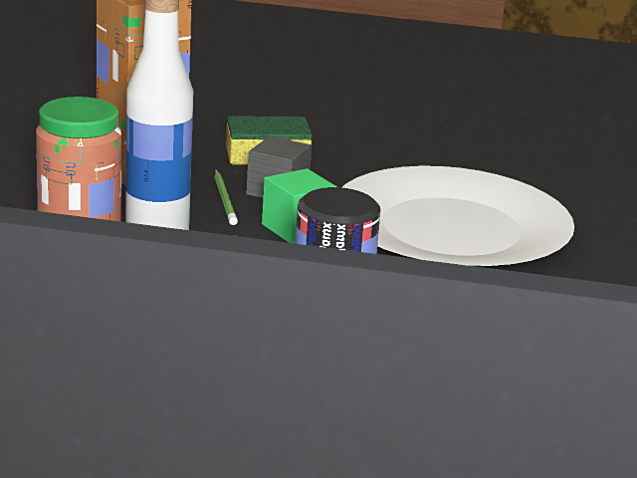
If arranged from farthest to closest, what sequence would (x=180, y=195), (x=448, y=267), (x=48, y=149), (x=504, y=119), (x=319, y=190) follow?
(x=504, y=119) > (x=180, y=195) > (x=48, y=149) > (x=319, y=190) > (x=448, y=267)

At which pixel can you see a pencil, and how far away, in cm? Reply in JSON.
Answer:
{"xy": [225, 198], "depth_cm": 142.0}

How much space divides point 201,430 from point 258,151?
638 millimetres

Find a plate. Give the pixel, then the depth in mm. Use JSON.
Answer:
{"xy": [464, 215], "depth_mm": 1430}

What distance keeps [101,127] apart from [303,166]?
0.272m

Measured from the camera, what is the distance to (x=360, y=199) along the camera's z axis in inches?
45.33

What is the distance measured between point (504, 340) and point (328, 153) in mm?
814

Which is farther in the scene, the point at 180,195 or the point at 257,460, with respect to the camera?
the point at 180,195

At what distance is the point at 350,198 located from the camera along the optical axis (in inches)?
45.35

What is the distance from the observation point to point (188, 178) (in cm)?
133.5

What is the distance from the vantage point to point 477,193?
1.471 meters

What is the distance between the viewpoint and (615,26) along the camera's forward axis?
3561mm

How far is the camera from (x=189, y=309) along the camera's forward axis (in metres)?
0.792

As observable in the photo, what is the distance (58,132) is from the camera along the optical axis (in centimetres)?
123.3

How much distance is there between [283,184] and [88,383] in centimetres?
55.7

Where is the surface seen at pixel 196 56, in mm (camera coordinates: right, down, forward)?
(-155, -233, 1840)

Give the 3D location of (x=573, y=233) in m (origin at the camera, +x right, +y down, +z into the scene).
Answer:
(0.251, -0.005, 1.418)

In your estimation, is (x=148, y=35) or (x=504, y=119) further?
(x=504, y=119)

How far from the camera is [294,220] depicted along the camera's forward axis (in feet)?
4.406
